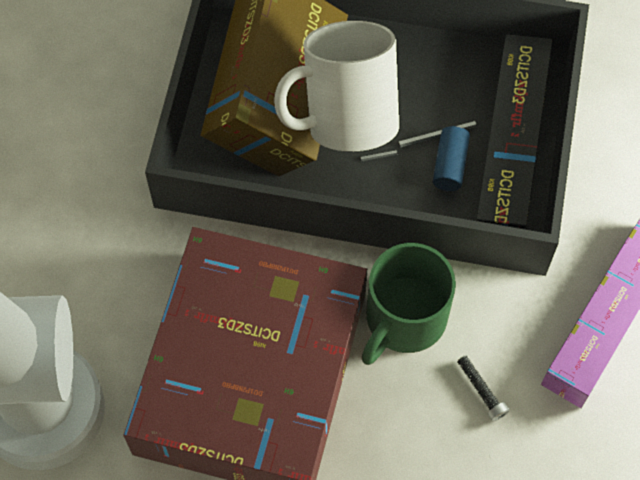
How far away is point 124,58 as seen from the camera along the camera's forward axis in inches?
53.87

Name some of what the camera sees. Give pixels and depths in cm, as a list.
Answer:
- bolt (483, 389): 120.9 cm
- cylinder (451, 158): 128.6 cm

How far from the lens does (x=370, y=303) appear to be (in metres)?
1.197

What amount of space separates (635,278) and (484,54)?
0.951 feet

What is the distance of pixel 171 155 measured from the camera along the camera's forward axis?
1299 mm

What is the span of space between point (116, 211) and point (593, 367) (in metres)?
0.472

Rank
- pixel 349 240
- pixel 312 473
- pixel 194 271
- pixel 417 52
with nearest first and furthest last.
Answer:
pixel 312 473 → pixel 194 271 → pixel 349 240 → pixel 417 52

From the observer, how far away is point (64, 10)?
139.2cm

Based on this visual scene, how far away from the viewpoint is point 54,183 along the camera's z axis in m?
1.309

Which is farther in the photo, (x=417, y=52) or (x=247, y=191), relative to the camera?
(x=417, y=52)

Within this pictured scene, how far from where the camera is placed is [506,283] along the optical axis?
126.7cm

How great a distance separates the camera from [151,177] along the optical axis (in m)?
1.238

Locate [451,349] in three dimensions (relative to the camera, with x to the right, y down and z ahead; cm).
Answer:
(12.1, 10.1, 123.9)

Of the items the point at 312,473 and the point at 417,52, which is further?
the point at 417,52

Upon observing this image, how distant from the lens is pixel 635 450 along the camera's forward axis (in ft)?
3.937

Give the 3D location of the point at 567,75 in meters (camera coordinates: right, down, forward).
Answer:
(0.244, -0.162, 1.325)

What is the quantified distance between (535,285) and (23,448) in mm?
490

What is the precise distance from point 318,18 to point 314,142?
12.9 cm
